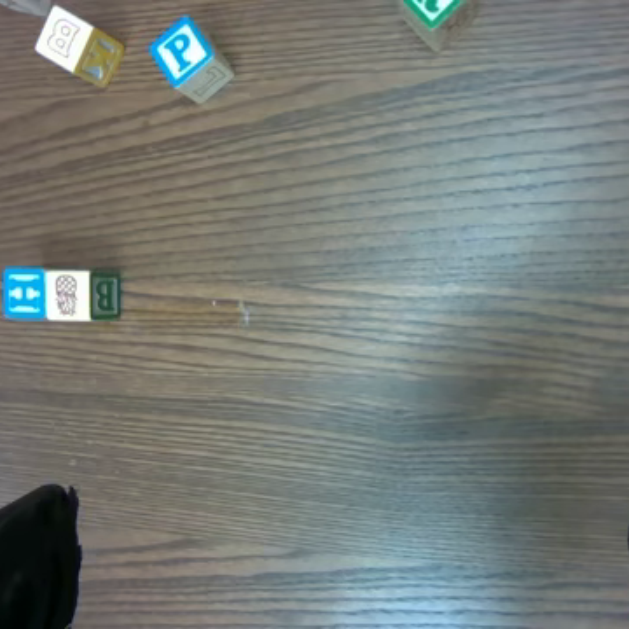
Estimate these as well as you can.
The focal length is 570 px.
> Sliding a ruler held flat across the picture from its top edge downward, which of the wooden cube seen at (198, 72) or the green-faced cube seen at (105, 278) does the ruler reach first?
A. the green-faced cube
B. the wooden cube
B.
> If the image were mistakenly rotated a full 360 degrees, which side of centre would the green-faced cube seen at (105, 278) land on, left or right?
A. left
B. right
A.
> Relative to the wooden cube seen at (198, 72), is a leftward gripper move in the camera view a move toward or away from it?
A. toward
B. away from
A.
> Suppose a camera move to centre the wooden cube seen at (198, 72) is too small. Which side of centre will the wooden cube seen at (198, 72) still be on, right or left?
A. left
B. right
A.
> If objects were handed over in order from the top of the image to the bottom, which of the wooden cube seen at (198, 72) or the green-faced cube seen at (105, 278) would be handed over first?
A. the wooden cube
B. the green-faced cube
A.
